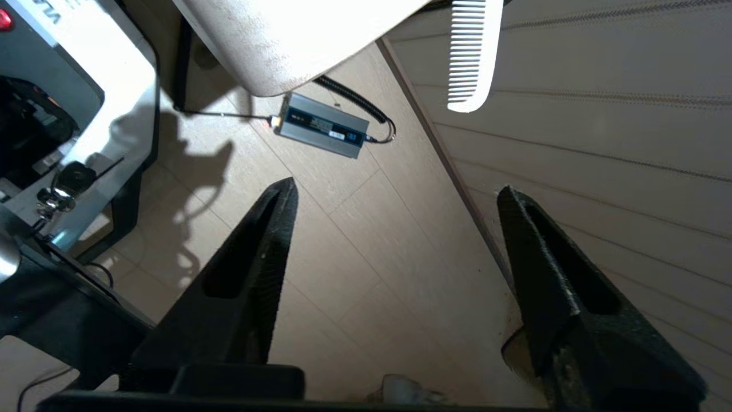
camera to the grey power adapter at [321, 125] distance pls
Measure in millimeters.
~911mm
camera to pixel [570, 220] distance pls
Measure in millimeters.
~725mm
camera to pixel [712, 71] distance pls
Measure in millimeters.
~373mm
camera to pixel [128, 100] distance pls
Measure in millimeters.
~552mm
